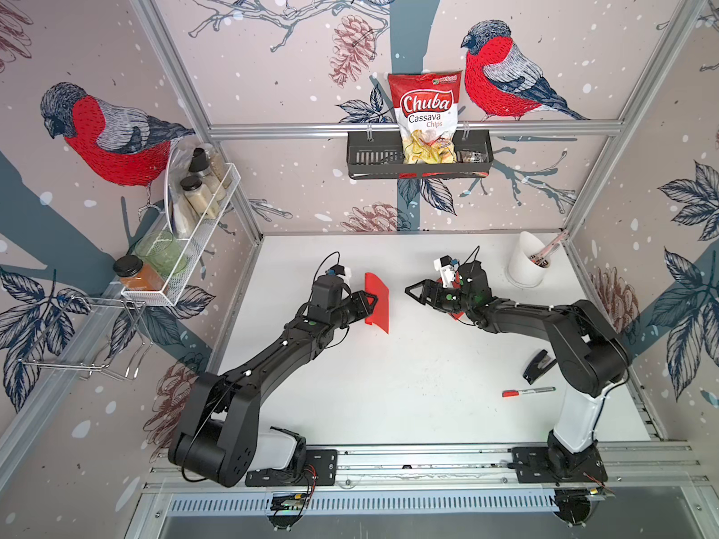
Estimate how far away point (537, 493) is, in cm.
71.6
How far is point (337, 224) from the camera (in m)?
1.260
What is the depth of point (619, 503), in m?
0.711
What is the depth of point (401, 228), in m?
1.278
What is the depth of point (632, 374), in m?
0.938
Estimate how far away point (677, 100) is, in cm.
78.9
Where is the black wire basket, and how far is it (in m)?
(371, 155), 0.956 m
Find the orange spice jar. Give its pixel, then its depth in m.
(135, 274), 0.605 m
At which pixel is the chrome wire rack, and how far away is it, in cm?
(94, 334), 57.1 cm
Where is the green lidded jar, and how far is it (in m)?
(159, 247), 0.726 m
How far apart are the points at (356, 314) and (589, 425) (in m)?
0.514
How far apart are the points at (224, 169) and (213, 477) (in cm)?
74.6
